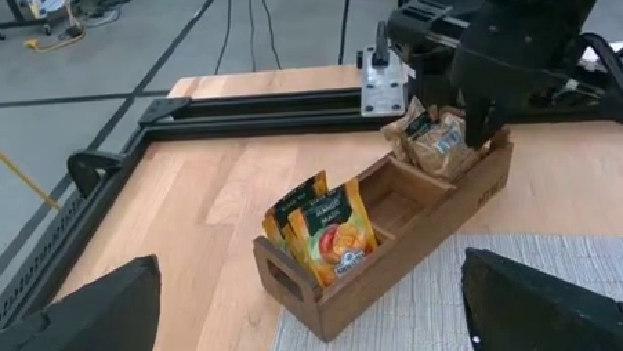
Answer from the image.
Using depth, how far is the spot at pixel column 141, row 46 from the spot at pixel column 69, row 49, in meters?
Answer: 0.685 m
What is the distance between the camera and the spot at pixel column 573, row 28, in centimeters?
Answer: 27.7 cm
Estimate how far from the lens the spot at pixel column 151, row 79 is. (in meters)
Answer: 2.768 m
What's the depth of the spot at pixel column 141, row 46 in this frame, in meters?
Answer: 3.254 m
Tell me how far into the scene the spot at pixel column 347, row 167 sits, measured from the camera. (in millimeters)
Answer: 496 mm
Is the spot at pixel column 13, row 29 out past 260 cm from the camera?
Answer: yep
